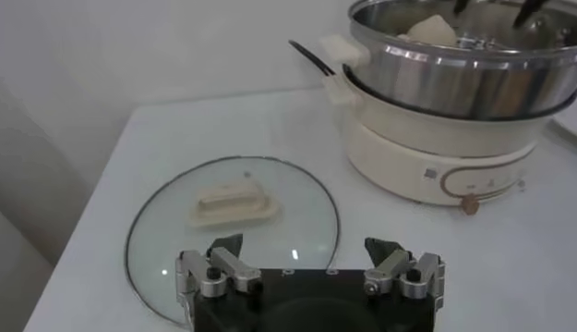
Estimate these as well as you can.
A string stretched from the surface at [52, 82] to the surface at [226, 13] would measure thirty-seven centimetres.
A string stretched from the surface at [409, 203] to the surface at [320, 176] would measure fourteen centimetres.
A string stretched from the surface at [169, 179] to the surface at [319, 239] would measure twenty-five centimetres.
